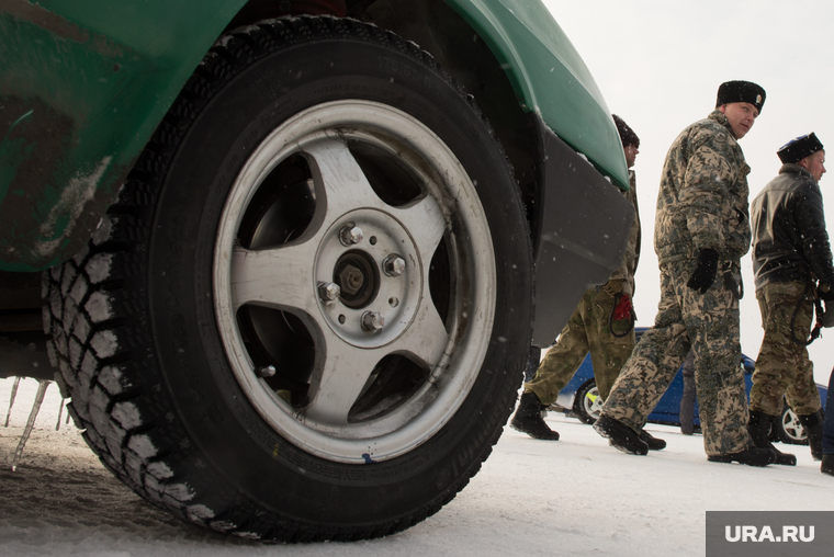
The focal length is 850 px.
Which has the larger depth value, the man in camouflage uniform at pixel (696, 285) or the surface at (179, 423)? Between the man in camouflage uniform at pixel (696, 285) and the surface at (179, 423), the object deeper in the scene is the man in camouflage uniform at pixel (696, 285).
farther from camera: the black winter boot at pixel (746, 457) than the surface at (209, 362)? yes
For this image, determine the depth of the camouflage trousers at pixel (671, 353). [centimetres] The camera is separated from the camouflage trousers at pixel (671, 353) by 407.8 cm.
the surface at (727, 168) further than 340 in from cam no
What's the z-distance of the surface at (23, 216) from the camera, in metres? From the lens, the surface at (23, 216) is about 1.506 m away.
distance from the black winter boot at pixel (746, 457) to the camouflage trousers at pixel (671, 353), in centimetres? Measured in 3D, the distance from the black winter boot at pixel (746, 457) to the camouflage trousers at pixel (671, 353) is 58.2 cm.
